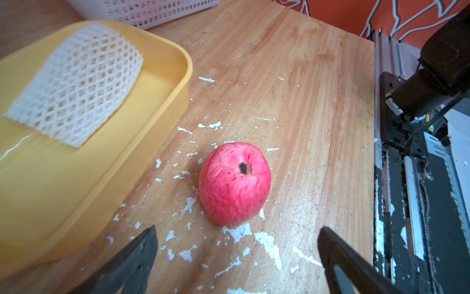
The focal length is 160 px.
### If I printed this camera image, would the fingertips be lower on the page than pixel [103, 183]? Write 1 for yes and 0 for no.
1

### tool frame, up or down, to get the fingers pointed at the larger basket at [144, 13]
up

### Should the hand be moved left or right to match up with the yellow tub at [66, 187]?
left

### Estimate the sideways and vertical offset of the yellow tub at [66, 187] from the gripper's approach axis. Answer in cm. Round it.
18 to the left, 3 down

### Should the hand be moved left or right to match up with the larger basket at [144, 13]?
left

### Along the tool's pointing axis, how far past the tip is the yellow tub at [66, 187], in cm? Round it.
7

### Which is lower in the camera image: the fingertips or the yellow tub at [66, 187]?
the fingertips

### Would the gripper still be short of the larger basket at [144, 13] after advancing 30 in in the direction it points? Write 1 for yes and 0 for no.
0

